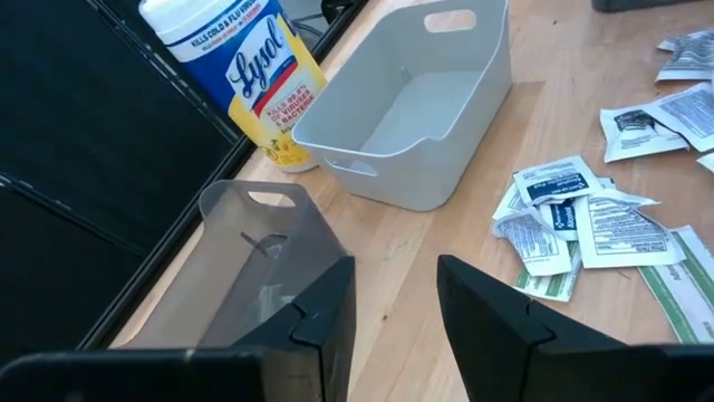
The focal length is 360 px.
To line the white packet at pixel [623, 239] up with the gripper, the robot's other arm would have to move it in this image to the left.
Relative to the green-and-white packet at pixel [681, 283], the gripper is on the left.
